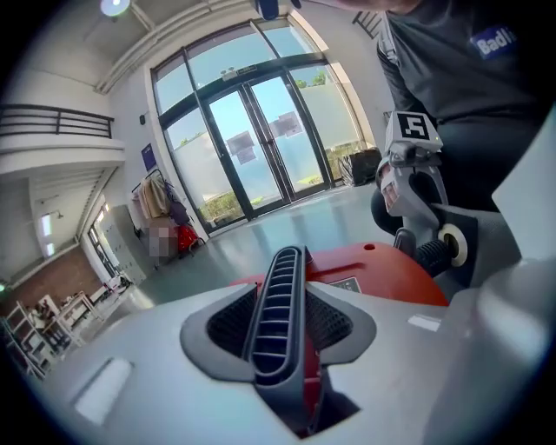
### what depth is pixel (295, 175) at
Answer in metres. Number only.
2.2

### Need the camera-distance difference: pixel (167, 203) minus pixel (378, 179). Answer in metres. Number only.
1.4

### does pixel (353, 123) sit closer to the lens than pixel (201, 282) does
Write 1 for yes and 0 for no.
0

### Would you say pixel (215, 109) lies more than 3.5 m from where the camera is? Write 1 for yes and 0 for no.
0

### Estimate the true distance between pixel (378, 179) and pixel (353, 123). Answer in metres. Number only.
2.6

